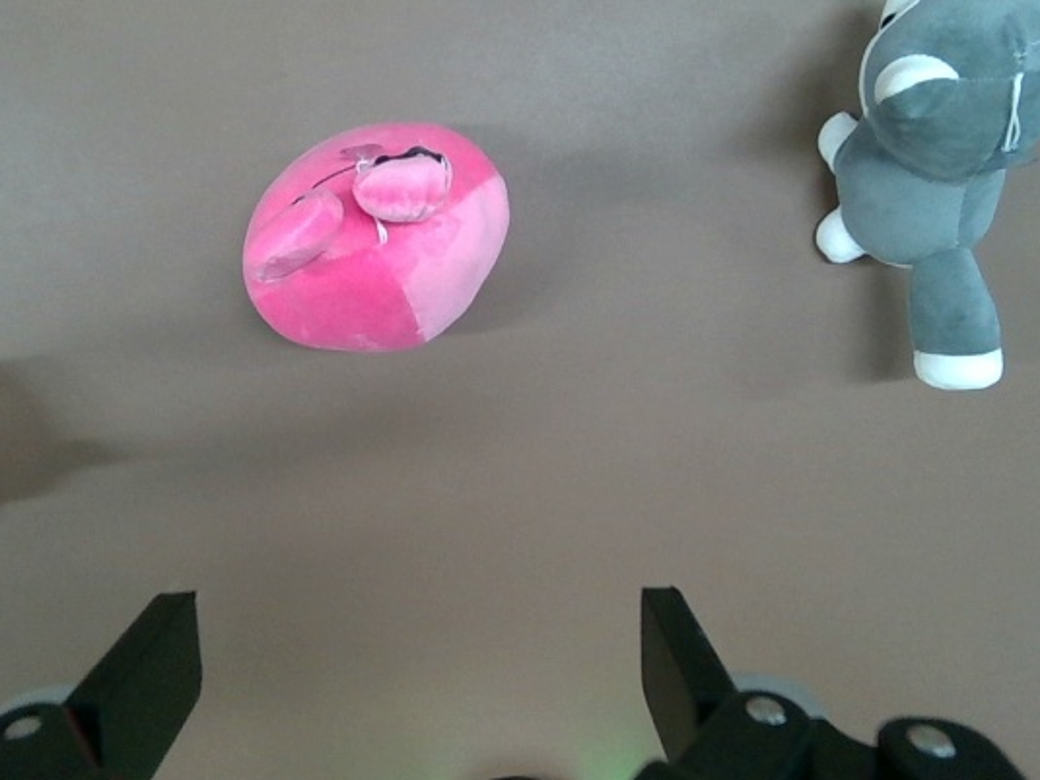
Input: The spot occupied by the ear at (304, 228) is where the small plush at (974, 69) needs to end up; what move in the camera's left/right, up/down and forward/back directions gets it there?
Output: left: 362 millimeters; down: 89 millimeters; back: 14 millimeters
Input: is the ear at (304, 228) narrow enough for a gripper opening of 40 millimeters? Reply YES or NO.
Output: YES
